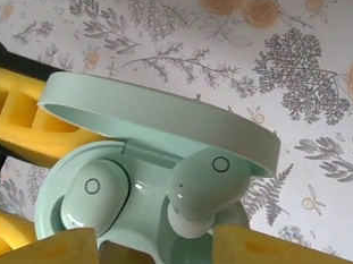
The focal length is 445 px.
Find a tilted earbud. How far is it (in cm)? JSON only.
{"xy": [206, 186], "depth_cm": 10.7}
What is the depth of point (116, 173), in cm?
11.9
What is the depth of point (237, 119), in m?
0.099
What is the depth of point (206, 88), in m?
0.382
